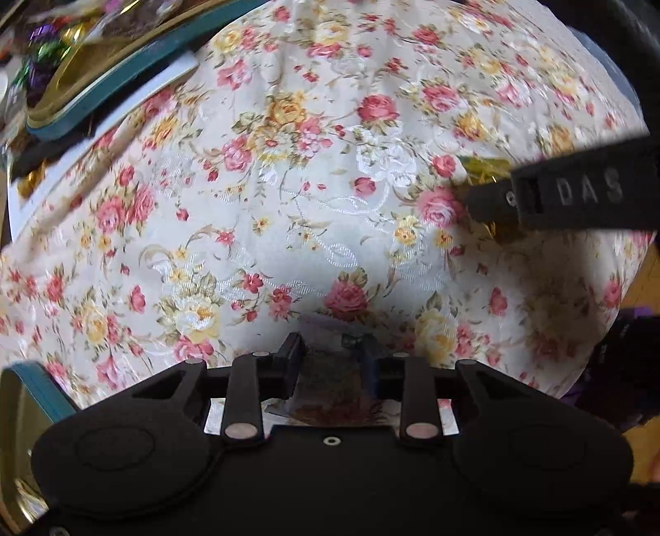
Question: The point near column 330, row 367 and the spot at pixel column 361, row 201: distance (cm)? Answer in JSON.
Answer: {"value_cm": 9.6}

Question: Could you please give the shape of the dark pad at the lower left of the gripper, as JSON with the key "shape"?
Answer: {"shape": "rounded"}

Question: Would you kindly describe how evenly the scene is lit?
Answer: The lighting is uneven, with the upper middle of the scene brighter and darker shadows towards the lower right.

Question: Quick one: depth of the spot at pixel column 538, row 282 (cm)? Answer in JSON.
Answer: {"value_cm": 17.1}

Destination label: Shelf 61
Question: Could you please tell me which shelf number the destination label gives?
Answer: Shelf 61

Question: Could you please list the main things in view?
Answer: Floral fabric, black gripper, teal-rimmed containers, shiny wrapped items

